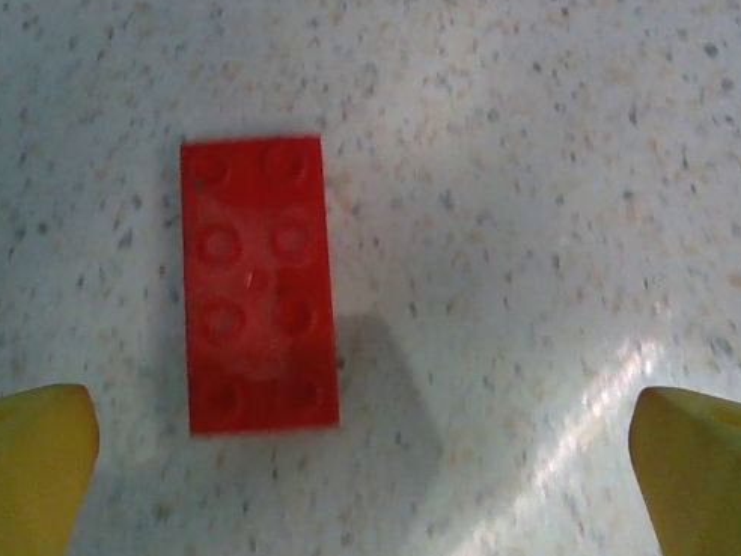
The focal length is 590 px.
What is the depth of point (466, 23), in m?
0.155
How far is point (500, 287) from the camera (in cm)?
14.6
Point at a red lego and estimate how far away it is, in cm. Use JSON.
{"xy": [259, 329], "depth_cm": 12.5}
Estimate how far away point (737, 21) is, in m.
0.156
